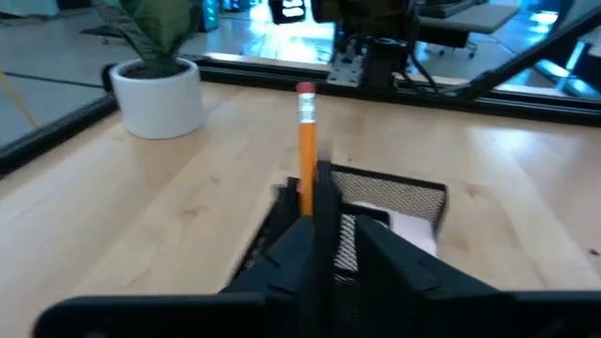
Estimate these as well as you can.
The orange pencil at (x=307, y=149) has a depth from the camera of 0.138 m.
Of the spot at pixel (x=546, y=45) and the spot at pixel (x=65, y=251), the lower depth value goes to the spot at pixel (x=65, y=251).
Depth-wise, the spot at pixel (x=246, y=105) exceeds the spot at pixel (x=90, y=194) by 0.173 m.
The segment joining the spot at pixel (x=246, y=105) and the orange pencil at (x=307, y=149) has a length of 0.342 m.
The estimated depth of the spot at pixel (x=276, y=142) from the camera is 0.377 m.
The distance between the lens and the spot at pixel (x=456, y=12) is 0.862 m.
